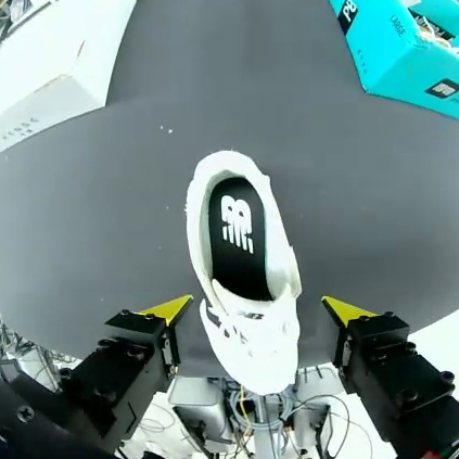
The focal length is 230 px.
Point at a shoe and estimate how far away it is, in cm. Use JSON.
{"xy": [241, 252], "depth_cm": 23.2}
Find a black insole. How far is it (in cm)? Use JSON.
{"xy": [237, 211], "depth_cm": 23.0}
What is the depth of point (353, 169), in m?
0.29
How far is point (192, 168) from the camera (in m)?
0.27
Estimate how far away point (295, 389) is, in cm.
80.9
